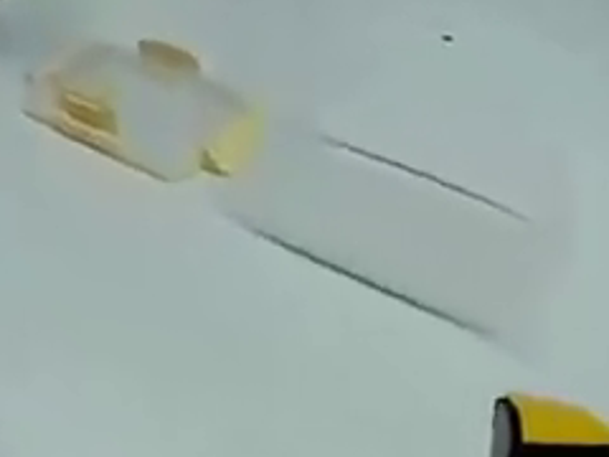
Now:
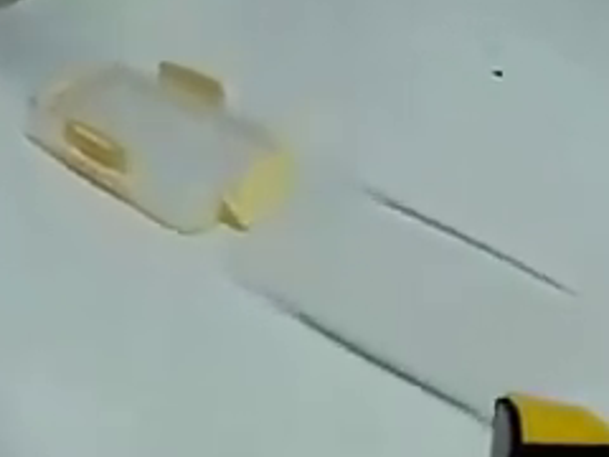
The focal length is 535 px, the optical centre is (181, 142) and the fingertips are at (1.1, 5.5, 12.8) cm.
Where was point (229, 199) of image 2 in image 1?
[210, 149]
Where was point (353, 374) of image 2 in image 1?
[341, 297]
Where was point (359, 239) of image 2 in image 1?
[330, 181]
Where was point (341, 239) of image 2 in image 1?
[314, 181]
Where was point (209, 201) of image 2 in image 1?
[192, 153]
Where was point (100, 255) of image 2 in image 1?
[98, 203]
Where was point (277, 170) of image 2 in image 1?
[251, 127]
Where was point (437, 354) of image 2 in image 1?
[413, 274]
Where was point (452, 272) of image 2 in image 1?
[420, 207]
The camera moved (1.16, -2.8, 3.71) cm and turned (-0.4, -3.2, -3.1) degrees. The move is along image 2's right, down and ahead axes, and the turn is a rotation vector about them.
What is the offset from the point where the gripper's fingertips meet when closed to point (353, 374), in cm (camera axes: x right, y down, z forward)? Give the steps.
Same point in image 1: (341, 297)
Lens distortion: too large to triangulate
Depth ~ 23.3 cm
Right of the camera ~ 8.4 cm
Down from the camera ~ 11.3 cm
Offset = (right, down, depth) - fingertips = (8.4, 11.3, 23.3) - (1.1, 5.5, 12.8) = (7.3, 5.8, 10.5) cm
Between the fingers? no
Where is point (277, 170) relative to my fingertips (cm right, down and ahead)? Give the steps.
Same point in image 1: (251, 127)
Lens distortion: small
Without the rotation = (251, 127) rotated by (0.4, 3.2, 3.1) degrees = (282, 128)
Disparity in y = 128 - 170 = -42 px
Pixels from centre = 128 - 142 = -14 px
Depth = (focal length * move down - pixels from centre * move ahead) / disparity = (535 * (-2.8) - (-14) * 3.71) / (-42) = (-1498 - (-51.94)) / (-42) = -1446.06 / (-42) = 34.4 cm
Right of the camera = (x - centre x) * depth / focal length = (277 - 181) * 34.4 / 535 = 6.2 cm
Down from the camera = (y - centre y) * depth / focal length = (170 - 142) * 34.4 / 535 = 1.8 cm
Offset = (right, down, depth) - fingertips = (6.2, 1.8, 34.4) - (1.1, 5.5, 12.8) = (5.1, -3.7, 21.6) cm
Between the fingers? no
